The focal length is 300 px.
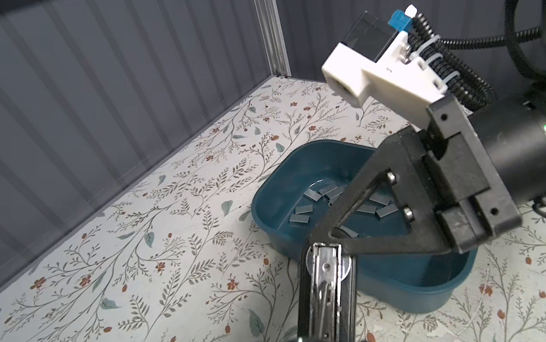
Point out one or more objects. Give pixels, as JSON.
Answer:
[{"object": "tub", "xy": [411, 285]}, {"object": "stapler", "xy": [327, 291]}]

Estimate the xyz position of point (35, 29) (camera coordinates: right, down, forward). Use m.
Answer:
(-0.328, -0.183, 0.473)

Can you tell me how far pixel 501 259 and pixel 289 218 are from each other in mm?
255

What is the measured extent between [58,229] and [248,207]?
0.335 m

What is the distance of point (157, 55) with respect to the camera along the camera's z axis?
1.992ft

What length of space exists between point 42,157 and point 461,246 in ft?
1.910

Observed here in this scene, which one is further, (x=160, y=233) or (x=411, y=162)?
(x=160, y=233)

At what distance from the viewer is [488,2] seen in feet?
1.574

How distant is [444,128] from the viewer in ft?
0.441

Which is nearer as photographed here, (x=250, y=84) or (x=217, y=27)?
(x=217, y=27)

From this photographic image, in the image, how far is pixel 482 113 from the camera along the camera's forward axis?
0.155 metres

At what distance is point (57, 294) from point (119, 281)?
3.41 inches

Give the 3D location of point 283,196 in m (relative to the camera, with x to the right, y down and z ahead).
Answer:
(0.017, 0.034, 0.411)

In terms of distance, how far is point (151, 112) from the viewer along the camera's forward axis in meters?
0.624

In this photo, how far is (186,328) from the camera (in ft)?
1.116

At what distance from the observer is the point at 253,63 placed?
79.9 cm

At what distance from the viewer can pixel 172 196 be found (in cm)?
52.8
